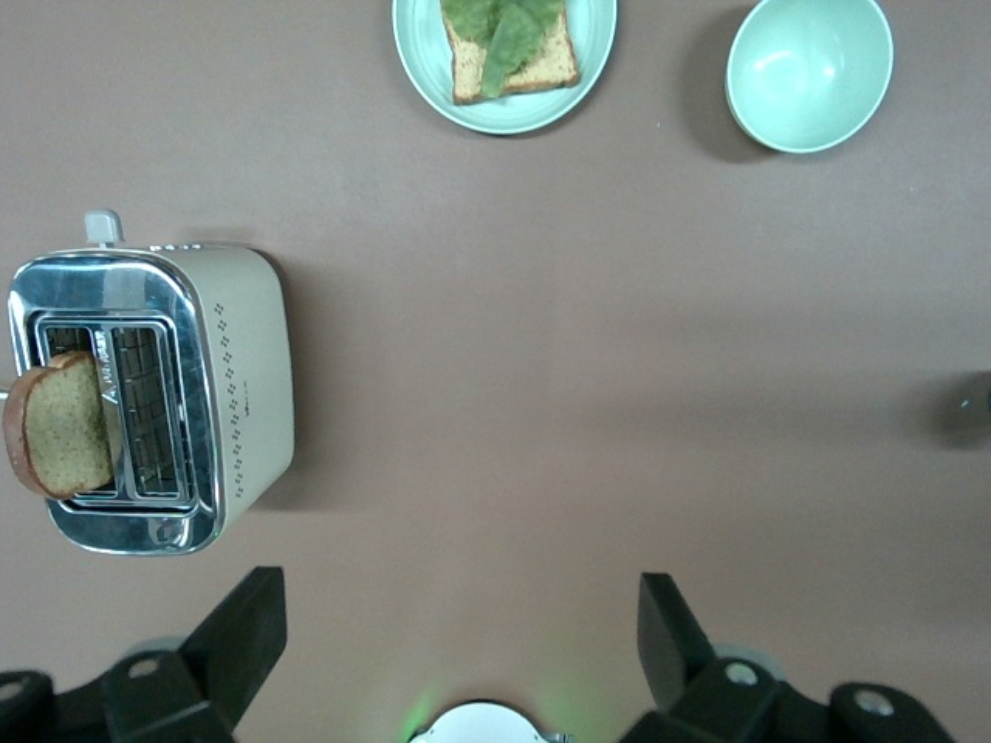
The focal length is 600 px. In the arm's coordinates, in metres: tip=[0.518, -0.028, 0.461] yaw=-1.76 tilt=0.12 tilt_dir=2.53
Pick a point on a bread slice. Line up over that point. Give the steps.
Bread slice: pixel (56, 441)
Where the gripper would land: (512, 350)
Offset right in the picture: about -0.330 m
Offset up in the picture: about -0.033 m
Picture right, in the arm's axes = (cos(yaw), sin(yaw)) = (cos(-1.76), sin(-1.76)) = (-0.188, -0.982)
Picture up, in the arm's axes = (-sin(yaw), cos(yaw)) = (0.982, -0.188)
Move = offset right * picture right + offset up * picture up = -0.330 * (-0.188, -0.982) + (-0.033) * (0.982, -0.188) = (0.030, 0.330) m
New position = tip + move = (0.518, -0.028) + (0.030, 0.330) = (0.548, 0.302) m
Length of the move = sqrt(0.030^2 + 0.330^2) = 0.331 m
Lined up to begin with (within 0.02 m)? 0.331 >= 0.02, so no
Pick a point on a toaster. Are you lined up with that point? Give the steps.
Toaster: pixel (180, 324)
Where the gripper would land: (512, 350)
Offset right in the picture: about -0.244 m
Offset up in the picture: about 0.050 m
Picture right, in the arm's axes = (cos(yaw), sin(yaw)) = (cos(-1.76), sin(-1.76)) = (-0.188, -0.982)
Picture up, in the arm's axes = (-sin(yaw), cos(yaw)) = (0.982, -0.188)
Move = offset right * picture right + offset up * picture up = -0.244 * (-0.188, -0.982) + 0.050 * (0.982, -0.188) = (0.095, 0.230) m
New position = tip + move = (0.518, -0.028) + (0.095, 0.230) = (0.613, 0.202) m
Length of the move = sqrt(0.095^2 + 0.230^2) = 0.249 m
Lined up (within 0.02 m)? 0.249 >= 0.02, so no
